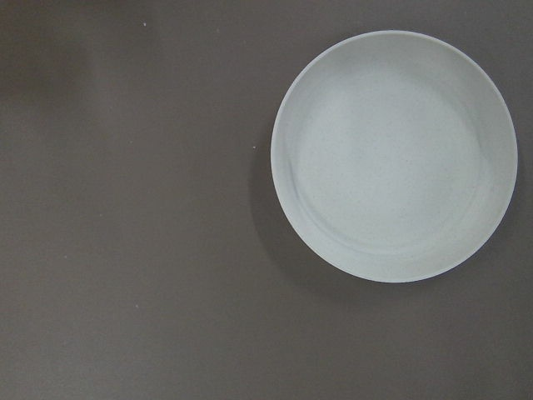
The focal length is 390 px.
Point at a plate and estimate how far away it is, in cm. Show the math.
Location: (393, 150)
Edges: (393, 31), (393, 282)
Size in pixels = 282 - 31 = 251 px
Physical size ~ 19.9 cm
Distance = focal length * physical size / size in pixels = 390 * 19.9 / 251 = 30.9 cm
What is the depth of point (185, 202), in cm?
32.1
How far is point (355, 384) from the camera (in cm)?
33.2
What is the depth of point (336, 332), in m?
0.330
